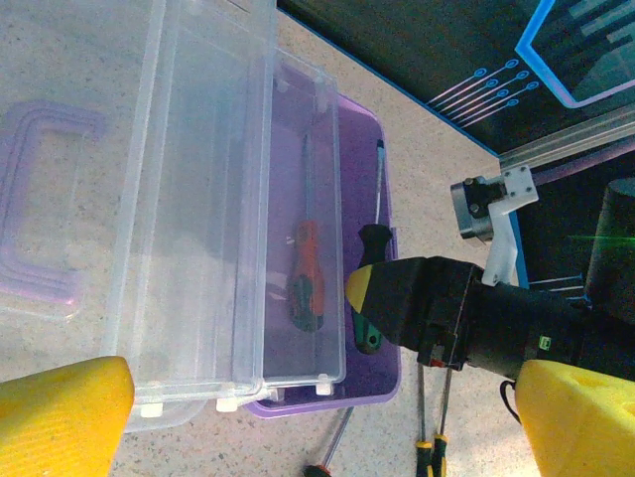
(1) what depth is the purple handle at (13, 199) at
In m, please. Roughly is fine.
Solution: I'd estimate 0.23 m.
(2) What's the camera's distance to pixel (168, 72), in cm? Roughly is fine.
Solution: Somewhere near 20 cm.
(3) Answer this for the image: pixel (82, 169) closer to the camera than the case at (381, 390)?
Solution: yes
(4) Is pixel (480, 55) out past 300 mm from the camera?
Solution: yes
